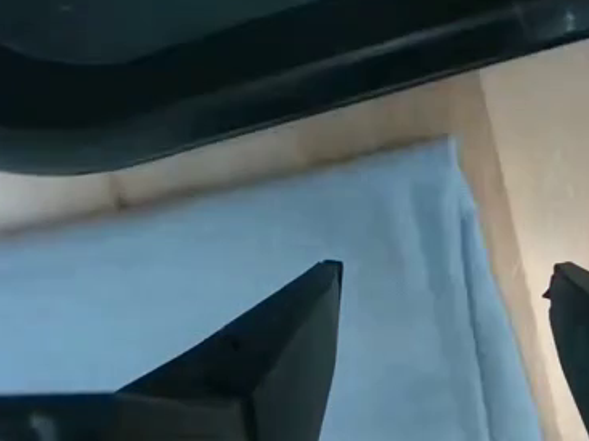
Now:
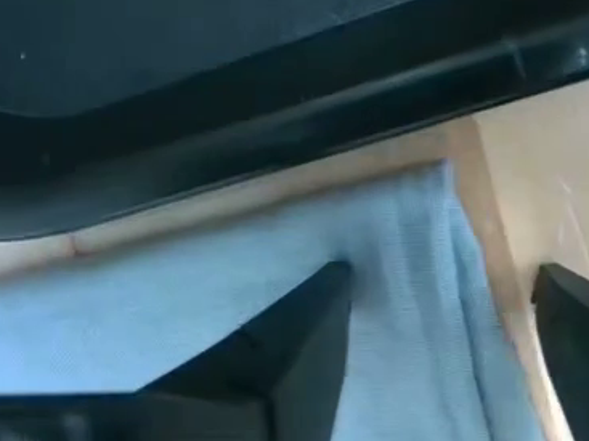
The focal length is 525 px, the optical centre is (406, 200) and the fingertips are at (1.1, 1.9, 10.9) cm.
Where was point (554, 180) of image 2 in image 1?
[546, 130]
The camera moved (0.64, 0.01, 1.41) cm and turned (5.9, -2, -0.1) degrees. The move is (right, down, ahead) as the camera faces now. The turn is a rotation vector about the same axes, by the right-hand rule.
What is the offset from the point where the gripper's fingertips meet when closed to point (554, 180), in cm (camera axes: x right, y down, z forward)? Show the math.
Same point in image 1: (546, 130)
Lens distortion: small
Without the rotation = (546, 130) rotated by (-5.9, 2, 0.1) degrees = (565, 184)
Shift in x = 565 − 554 = 11 px
Pixels from centre = 565 − 406 = 159 px
Depth = (focal length × move right − pixels from centre × move ahead) / shift = (525 × 0.64 − 159 × 1.41) / 11 = (336 − 224.19) / 11 = 111.81 / 11 = 10.2 cm
Right of the camera = (x − centre x) × depth / focal length = (554 − 406) × 10.2 / 525 = 2.9 cm
Down from the camera = (y − centre y) × depth / focal length = (180 − 200) × 10.2 / 525 = -0.4 cm
Offset = (right, down, depth) − fingertips = (2.9, -0.4, 10.2) − (1.1, 1.9, 10.9) = (1.8, -2.3, -0.7) cm
Between the fingers? no
